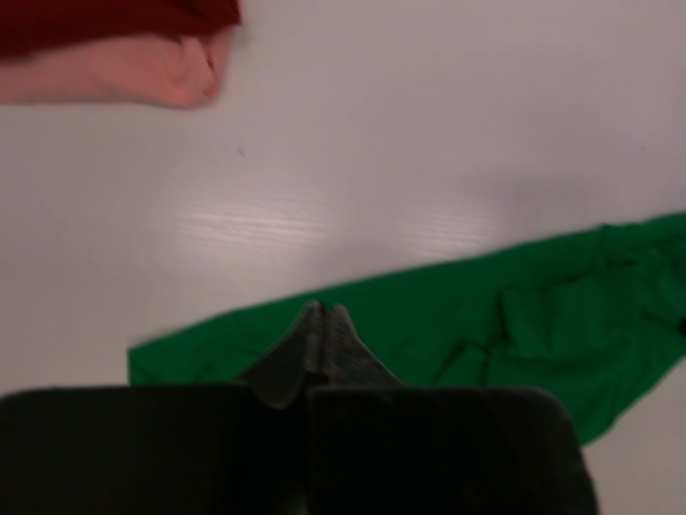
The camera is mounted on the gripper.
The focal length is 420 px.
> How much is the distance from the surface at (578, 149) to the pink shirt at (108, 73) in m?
0.404
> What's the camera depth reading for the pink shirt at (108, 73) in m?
0.328
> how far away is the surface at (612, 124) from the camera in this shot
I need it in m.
0.378
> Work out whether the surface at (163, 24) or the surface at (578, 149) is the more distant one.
surface at (578, 149)
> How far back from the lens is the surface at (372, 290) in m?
0.367
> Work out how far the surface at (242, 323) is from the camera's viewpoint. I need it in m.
0.360
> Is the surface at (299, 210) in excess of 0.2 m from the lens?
yep
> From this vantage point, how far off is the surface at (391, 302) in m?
0.367
